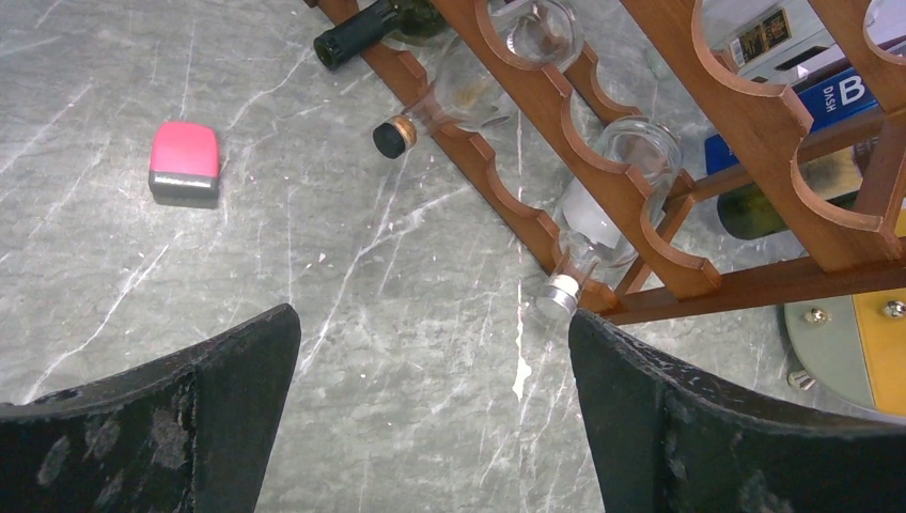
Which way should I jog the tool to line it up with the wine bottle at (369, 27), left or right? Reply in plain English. Relative to the gripper, the wine bottle at (369, 27) is on the left.
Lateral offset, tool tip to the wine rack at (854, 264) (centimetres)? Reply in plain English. The side offset from the fingertips to the wine rack at (854, 264) works out to 25 centimetres right.
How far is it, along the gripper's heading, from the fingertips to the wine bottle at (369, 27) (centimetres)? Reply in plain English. The approach-axis offset between the TCP and the wine bottle at (369, 27) is 32 centimetres.
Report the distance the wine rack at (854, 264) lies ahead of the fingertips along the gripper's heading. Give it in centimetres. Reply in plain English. Depth-wise, along the approach, the wine rack at (854, 264) lies in front of the fingers by 9 centimetres.
